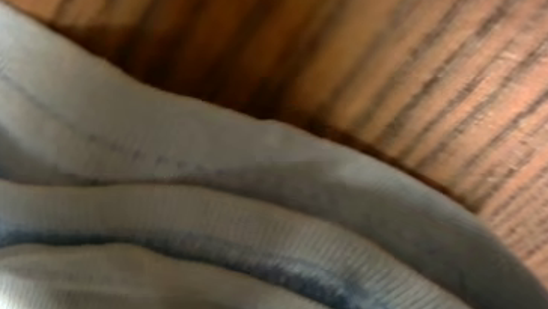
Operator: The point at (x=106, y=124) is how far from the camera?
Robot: Around 7.0 cm.
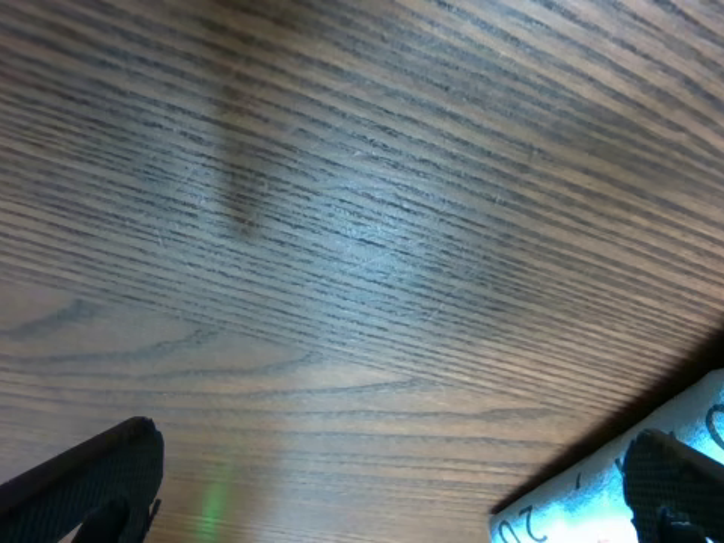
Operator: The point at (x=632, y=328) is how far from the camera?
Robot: Around 13.1 cm.
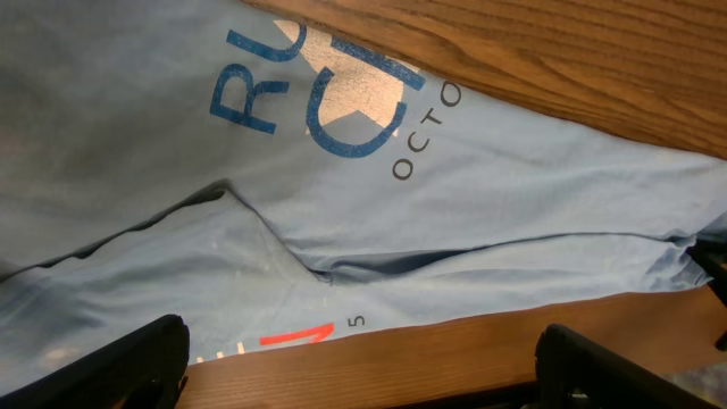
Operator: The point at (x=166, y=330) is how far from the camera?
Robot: Around 8.5 cm.
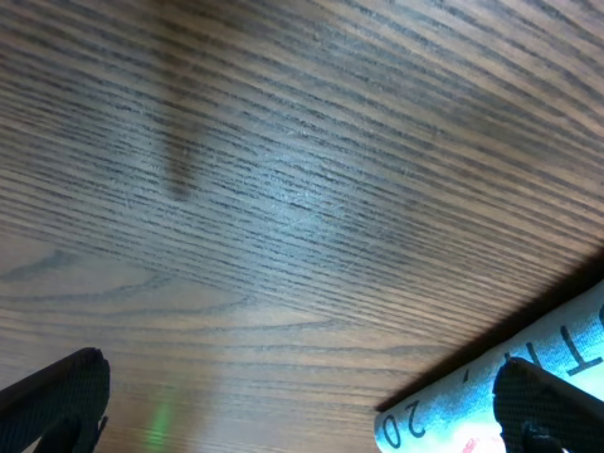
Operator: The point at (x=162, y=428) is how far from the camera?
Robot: Around 21.3 cm.
